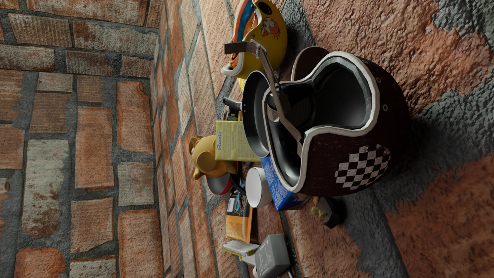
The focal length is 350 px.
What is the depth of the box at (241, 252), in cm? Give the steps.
Endpoints: (222, 246), (254, 253)
Actual size ≈ 10.5 cm
Size in the image = √((254 − 222)² + (253 − 246)²) = 33 px
Depth = focal length × actual size / size in the image = 350 × 10.5 / 33 = 111.4 cm
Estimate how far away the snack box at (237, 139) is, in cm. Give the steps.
Endpoints: (215, 158), (260, 158)
Actual size ≈ 13.1 cm
Size in the image = 260 − 215 = 45 px
Depth = focal length × actual size / size in the image = 350 × 13.1 / 45 = 101.9 cm
